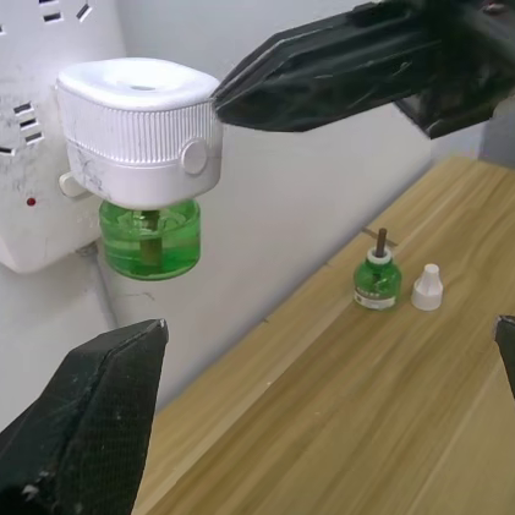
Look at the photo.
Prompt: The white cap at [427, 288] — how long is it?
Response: approx. 4.3 cm

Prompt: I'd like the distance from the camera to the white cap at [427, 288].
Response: approx. 42.5 cm

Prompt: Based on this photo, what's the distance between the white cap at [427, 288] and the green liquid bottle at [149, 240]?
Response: approx. 28.8 cm

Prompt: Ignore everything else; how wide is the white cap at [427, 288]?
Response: approx. 2.6 cm

